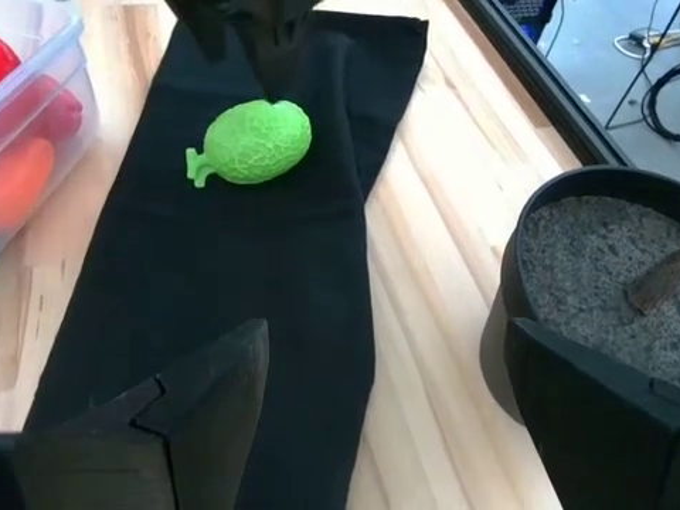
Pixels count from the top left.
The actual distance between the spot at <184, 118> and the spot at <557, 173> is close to 277 millimeters.
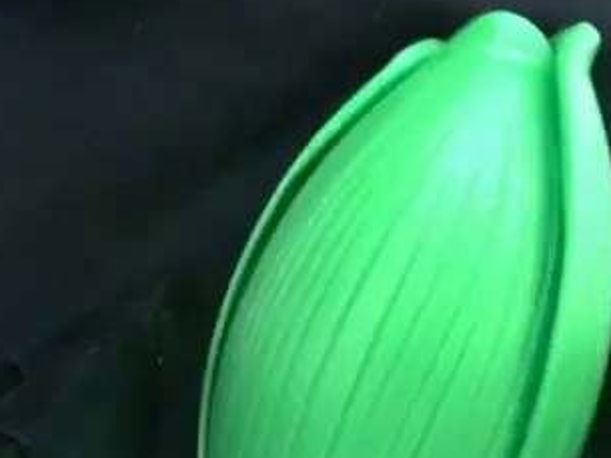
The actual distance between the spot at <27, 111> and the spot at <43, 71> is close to 7 millimeters.
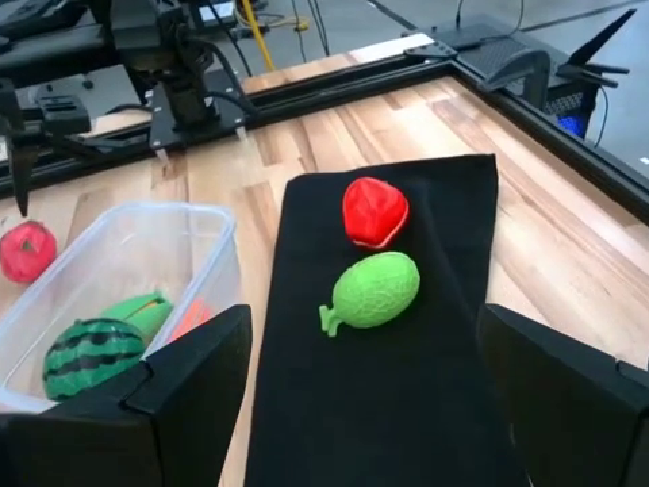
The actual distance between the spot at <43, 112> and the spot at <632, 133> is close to 2115 millimeters.
